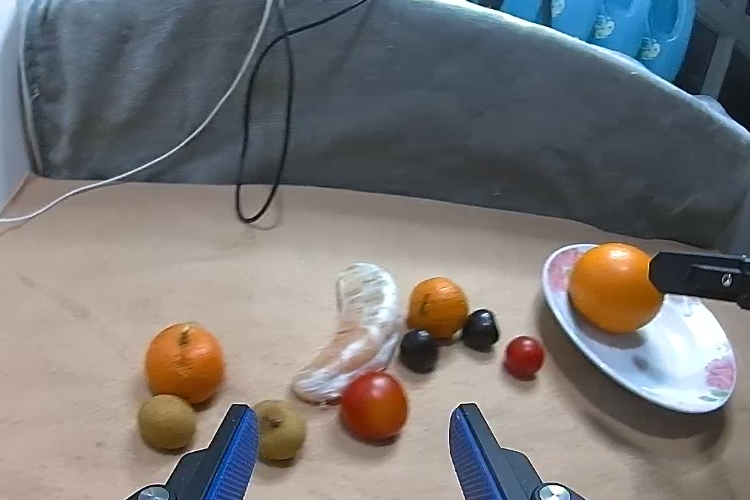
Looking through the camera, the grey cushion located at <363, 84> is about 320 millimeters away.
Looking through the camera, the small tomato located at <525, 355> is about 237 millimeters away.
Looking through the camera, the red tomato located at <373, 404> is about 192 millimeters away.
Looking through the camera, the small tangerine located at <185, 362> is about 189 millimeters away.
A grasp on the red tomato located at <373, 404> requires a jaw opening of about 34 millimeters.
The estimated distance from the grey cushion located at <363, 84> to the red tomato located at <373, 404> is 260 millimeters.
